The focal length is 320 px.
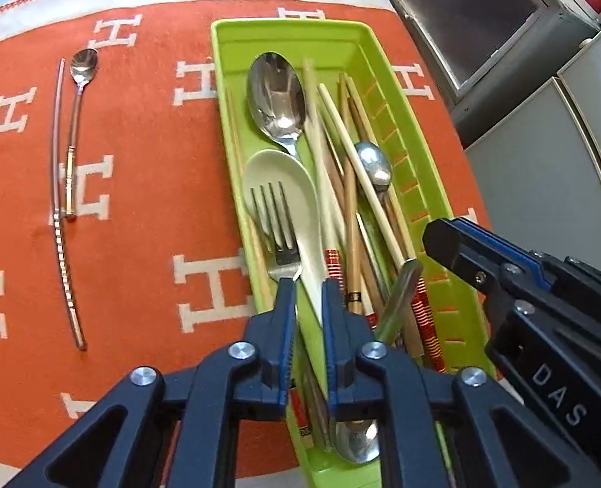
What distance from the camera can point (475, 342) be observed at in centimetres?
16.5

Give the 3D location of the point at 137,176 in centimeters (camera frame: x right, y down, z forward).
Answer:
(-10.4, -4.0, 18.6)

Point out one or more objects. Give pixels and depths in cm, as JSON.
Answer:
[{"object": "small long-handled spoon", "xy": [78, 100], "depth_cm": 18.4}, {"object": "thin metal stick", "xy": [60, 238], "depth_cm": 16.2}, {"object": "lime-green utensil tray", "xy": [286, 27], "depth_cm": 19.0}, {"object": "orange H-pattern cloth", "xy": [134, 195], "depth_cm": 18.3}]

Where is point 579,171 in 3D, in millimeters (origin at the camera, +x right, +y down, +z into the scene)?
(513, -113, 423)

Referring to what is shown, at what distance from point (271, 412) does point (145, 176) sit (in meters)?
0.168

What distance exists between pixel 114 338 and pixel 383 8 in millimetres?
396

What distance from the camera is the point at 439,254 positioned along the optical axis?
15.0 centimetres

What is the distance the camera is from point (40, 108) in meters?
0.176

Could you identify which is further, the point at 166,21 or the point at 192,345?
the point at 166,21

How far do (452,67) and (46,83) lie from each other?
0.809m

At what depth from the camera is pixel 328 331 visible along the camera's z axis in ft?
0.306

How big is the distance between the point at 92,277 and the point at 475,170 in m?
0.792

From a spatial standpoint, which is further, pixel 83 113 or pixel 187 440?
pixel 83 113

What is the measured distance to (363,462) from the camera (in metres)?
0.165

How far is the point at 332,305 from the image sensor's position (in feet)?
0.345

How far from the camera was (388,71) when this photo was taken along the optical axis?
19.8 centimetres

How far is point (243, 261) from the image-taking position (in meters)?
0.189
